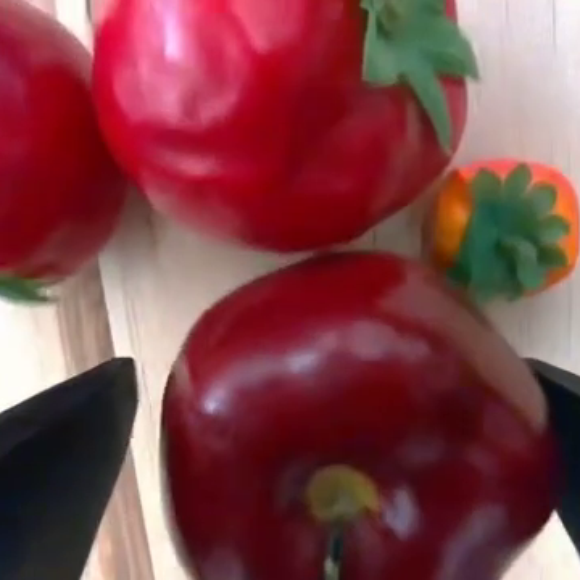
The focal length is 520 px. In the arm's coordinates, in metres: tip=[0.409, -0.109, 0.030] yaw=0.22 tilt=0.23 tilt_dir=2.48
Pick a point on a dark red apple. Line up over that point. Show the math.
Dark red apple: at (353, 419)
Where the gripper would land: (330, 385)
Error right in the image ≈ 0.006 m
Error up in the image ≈ 0.008 m (measured in the arm's xy plane; from this camera angle, the point appears below the landing spot)
Image right, in the arm's axes = (cos(yaw), sin(yaw)) = (cos(0.22), sin(0.22)) = (0.976, 0.218)
Image up, in the arm's axes = (-sin(yaw), cos(yaw)) = (-0.218, 0.976)
Move = error right × image right + error up × image up = 0.006 × (0.976, 0.218) + 0.008 × (-0.218, 0.976) = (0.004, 0.009) m
Goal = tip + move = (0.409, -0.109) + (0.004, 0.009) = (0.413, -0.100) m
Distance to move = √(0.004² + 0.009²) = 0.010 m
Lined up before moving (within 0.02 m)? 0.010 < 0.02, so yes
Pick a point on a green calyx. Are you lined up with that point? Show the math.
Green calyx: at (508, 226)
Where the gripper would land: (330, 385)
Error right in the image ≈ 0.037 m
Error up in the image ≈ 0.033 m
Image right, in the arm's axes = (cos(yaw), sin(yaw)) = (cos(0.22), sin(0.22)) = (0.976, 0.218)
Image up, in the arm's axes = (-sin(yaw), cos(yaw)) = (-0.218, 0.976)
Move = error right × image right + error up × image up = 0.037 × (0.976, 0.218) + 0.033 × (-0.218, 0.976) = (0.029, 0.040) m
Goal = tip + move = (0.409, -0.109) + (0.029, 0.040) = (0.438, -0.069) m
Distance to move = √(0.029² + 0.040²) = 0.049 m
Lined up (within 0.02 m)? 0.049 ≥ 0.02, so no
